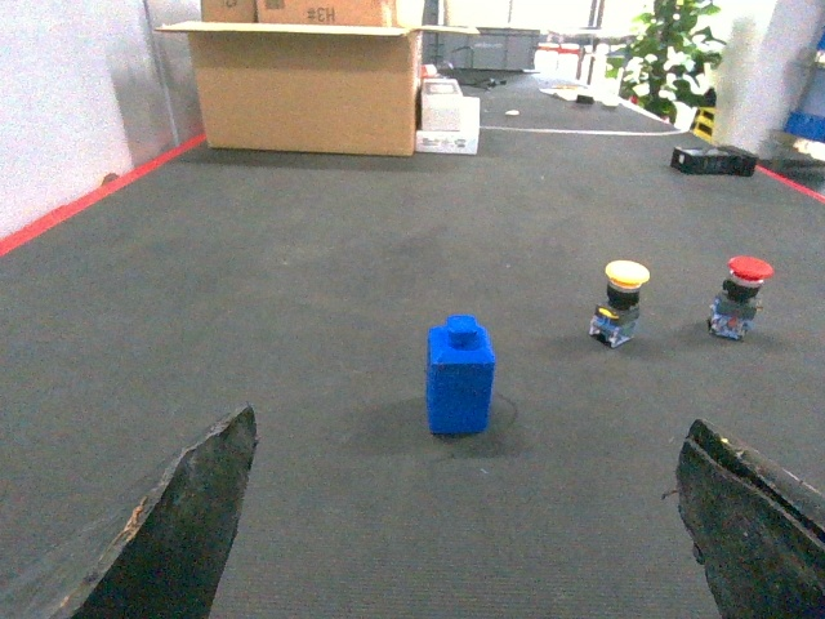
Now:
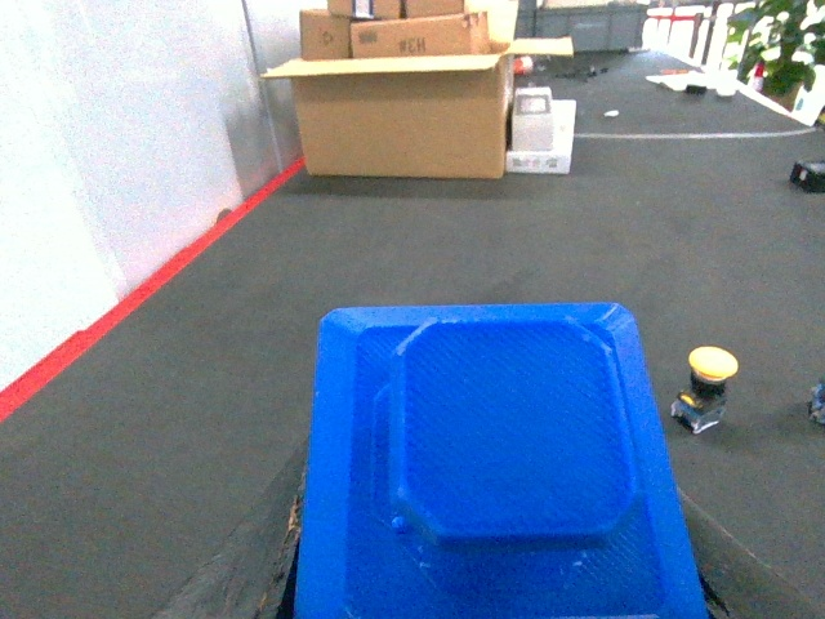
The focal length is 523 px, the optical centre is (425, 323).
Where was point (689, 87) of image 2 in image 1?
[579, 97]
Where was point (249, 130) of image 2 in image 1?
[141, 94]
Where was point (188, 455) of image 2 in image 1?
[65, 390]
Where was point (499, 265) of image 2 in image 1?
[413, 222]
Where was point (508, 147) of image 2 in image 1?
[418, 127]
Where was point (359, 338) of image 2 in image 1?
moved
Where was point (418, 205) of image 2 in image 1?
[327, 175]
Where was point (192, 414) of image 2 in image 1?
[71, 352]
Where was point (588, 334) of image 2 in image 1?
moved
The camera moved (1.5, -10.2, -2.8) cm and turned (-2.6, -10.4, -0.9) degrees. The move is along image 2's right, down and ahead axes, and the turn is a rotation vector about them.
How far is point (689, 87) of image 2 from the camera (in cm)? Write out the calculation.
Match in image 1: (579, 97)
Lens distortion: small
With the camera's turn undone = (579, 97) rotated by (2.6, 10.4, 0.9) degrees = (698, 53)
Disparity in y = 53 − 87 = -34 px
Pixels from centre = 53 − 323 = -270 px
Depth = (focal length × move down − pixels from centre × move ahead) / disparity = (523 × (-10.2) − (-270) × (-2.8)) / (-34) = (-5334.6 − 756) / (-34) = -6090.6 / (-34) = 179.1 cm
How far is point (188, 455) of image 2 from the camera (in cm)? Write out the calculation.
Match in image 1: (65, 390)
Lens distortion: small
With the camera's turn undone = (65, 390) rotated by (2.6, 10.4, 0.9) degrees = (191, 356)
Disparity in y = 356 − 455 = -99 px
Pixels from centre = 356 − 323 = 33 px
Depth = (focal length × move down − pixels from centre × move ahead) / disparity = (523 × (-10.2) − 33 × (-2.8)) / (-99) = (-5334.6 − (-92.4)) / (-99) = -5242.2 / (-99) = 53.0 cm
